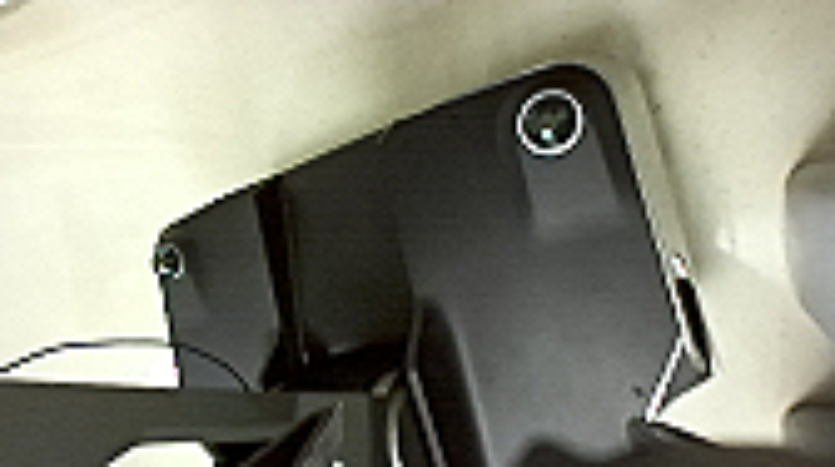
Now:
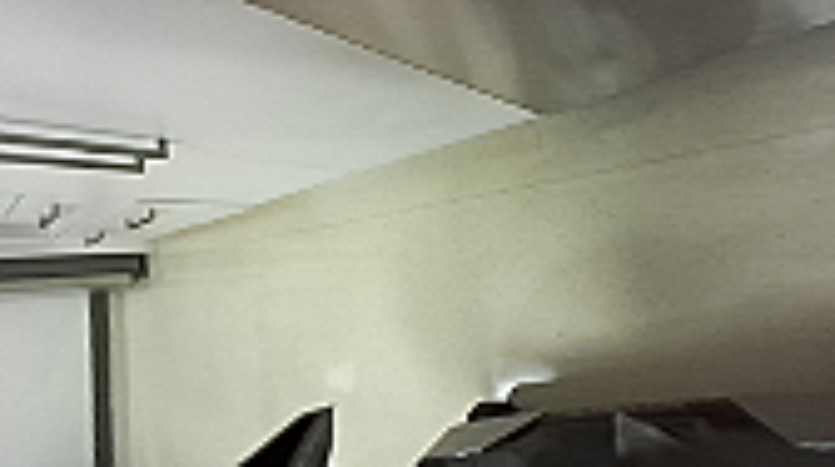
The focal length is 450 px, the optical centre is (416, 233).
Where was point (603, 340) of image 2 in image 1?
[355, 115]
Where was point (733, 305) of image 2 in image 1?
[457, 63]
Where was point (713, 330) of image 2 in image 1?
[441, 89]
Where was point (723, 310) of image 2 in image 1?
[449, 69]
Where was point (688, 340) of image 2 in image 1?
[422, 102]
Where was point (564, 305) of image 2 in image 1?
[321, 86]
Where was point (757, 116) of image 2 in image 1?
out of view
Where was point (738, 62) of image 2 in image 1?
out of view
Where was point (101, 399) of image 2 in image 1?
out of view
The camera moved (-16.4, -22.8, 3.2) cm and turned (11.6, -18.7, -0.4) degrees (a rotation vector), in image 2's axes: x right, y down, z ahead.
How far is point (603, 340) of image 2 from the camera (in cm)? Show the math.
In image 1: (355, 115)
Lens distortion: small
Corrected for the turn = (355, 115) rotated by (-11.6, 18.7, 0.4) degrees = (504, 209)
Disparity in y = 209 - 340 = -131 px
Pixels from centre = 209 - 233 = -24 px
Depth = (focal length × move down - pixels from centre × move ahead) / disparity = (450 × (-22.8) - (-24) × 3.2) / (-131) = (-10260 - (-76.8)) / (-131) = -10183.2 / (-131) = 77.7 cm
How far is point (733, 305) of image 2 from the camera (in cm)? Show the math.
In image 1: (457, 63)
Lens distortion: small
Corrected for the turn = (457, 63) rotated by (-11.6, 18.7, 0.4) degrees = (610, 153)
Disparity in y = 153 - 305 = -152 px
Pixels from centre = 153 - 233 = -80 px
Depth = (focal length × move down - pixels from centre × move ahead) / disparity = (450 × (-22.8) - (-80) × 3.2) / (-152) = (-10260 - (-256)) / (-152) = -10004 / (-152) = 65.8 cm
